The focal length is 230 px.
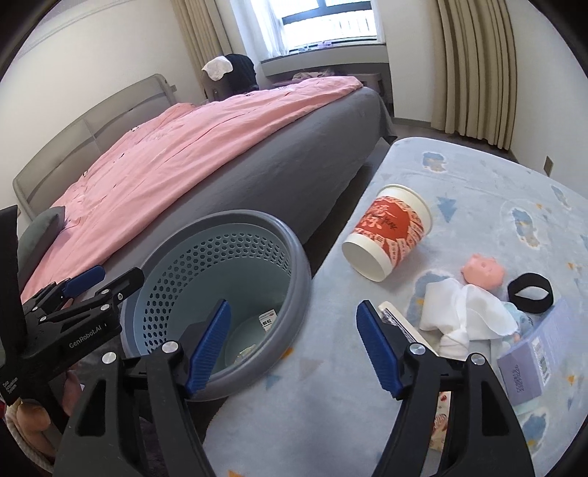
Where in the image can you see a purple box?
[533, 356]

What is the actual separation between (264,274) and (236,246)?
0.07 meters

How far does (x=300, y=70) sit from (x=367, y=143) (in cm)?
178.0

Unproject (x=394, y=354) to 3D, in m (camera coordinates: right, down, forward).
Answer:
(0.038, 0.041, 0.072)

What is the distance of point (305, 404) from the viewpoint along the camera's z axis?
151 mm

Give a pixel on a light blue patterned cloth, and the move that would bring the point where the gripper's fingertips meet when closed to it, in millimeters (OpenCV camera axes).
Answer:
[478,176], offset (334, -162, 166)

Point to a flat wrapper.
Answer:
(401,323)

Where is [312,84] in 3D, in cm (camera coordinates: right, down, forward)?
(7.7, -69.7, 79.0)

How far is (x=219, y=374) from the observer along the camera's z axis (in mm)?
161

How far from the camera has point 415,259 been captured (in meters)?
0.22

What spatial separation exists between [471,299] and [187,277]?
0.41m

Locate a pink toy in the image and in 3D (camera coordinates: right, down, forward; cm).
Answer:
(481, 270), at (18.4, 2.4, 16.4)

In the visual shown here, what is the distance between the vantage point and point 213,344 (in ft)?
0.28

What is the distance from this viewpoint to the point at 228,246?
0.37 metres

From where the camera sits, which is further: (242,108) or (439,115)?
(439,115)

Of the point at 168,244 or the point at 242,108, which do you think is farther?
the point at 242,108

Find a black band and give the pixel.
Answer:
(529,294)

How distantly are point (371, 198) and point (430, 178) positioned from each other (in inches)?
4.82

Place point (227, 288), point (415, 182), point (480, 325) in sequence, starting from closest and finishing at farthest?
point (480, 325)
point (415, 182)
point (227, 288)

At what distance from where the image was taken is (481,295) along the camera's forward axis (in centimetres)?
15.1

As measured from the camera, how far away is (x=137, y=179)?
0.41 metres

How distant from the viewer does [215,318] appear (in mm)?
96
